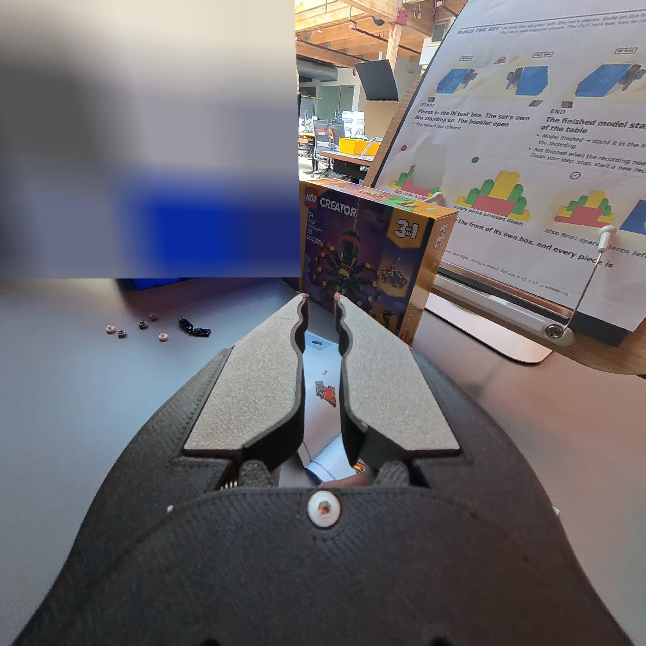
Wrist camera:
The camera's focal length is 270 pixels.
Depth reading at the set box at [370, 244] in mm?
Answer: 261
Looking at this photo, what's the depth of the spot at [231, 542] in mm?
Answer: 45
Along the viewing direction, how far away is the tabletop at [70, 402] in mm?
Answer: 211
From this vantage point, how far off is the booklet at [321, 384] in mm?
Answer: 216
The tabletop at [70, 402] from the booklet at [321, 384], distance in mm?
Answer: 196
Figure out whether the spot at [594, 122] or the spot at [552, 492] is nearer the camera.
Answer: spot at [552, 492]
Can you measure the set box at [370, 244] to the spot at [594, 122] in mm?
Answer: 207
